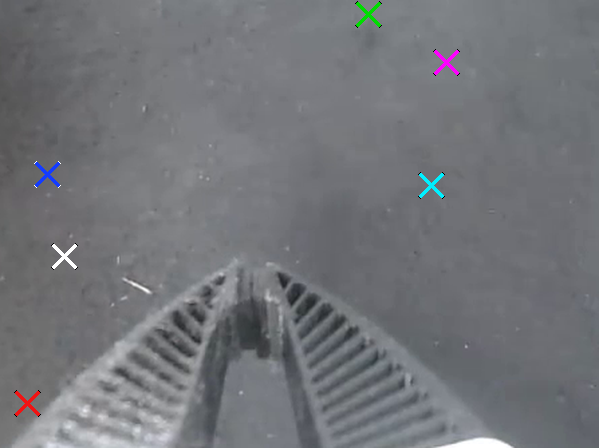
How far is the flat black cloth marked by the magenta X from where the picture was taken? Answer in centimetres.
17.1
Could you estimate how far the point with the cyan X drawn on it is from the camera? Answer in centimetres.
16.6
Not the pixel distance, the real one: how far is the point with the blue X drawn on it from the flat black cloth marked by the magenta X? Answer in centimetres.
11.6
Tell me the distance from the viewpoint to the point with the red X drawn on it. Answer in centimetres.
16.0
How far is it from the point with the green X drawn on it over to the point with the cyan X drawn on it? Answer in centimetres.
5.3
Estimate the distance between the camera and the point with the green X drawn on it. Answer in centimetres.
17.3
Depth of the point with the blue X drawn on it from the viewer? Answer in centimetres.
16.9
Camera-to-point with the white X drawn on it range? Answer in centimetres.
16.6
